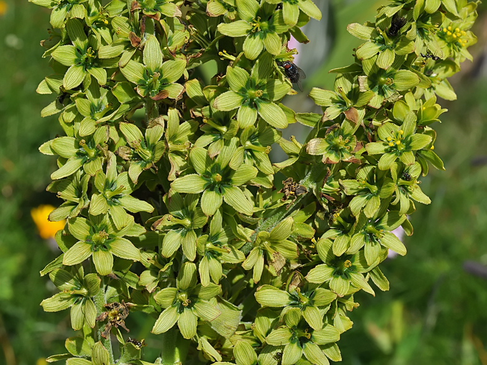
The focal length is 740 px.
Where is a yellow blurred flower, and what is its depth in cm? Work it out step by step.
Pixel: (44, 222)
Endpoints: (36, 207), (54, 234)
Size in pixels = √((54 - 36)² + (234 - 207)²) = 32 px
Real size ≈ 1.4 cm
Distance from the camera = focal length · real size / size in pixels = 740 · 1.4 / 32 = 32.4 cm
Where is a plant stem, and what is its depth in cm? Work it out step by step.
Pixel: (288, 208)
Endpoints: (242, 251), (323, 166)
Size in pixels = √((323 - 242)² + (251 - 166)²) = 117 px
Real size ≈ 2.4 cm
Distance from the camera = focal length · real size / size in pixels = 740 · 2.4 / 117 = 15.2 cm
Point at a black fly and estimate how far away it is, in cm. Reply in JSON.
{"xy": [293, 72], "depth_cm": 16.6}
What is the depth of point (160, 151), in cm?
14.2
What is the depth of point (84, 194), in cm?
14.4
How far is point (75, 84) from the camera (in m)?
0.144
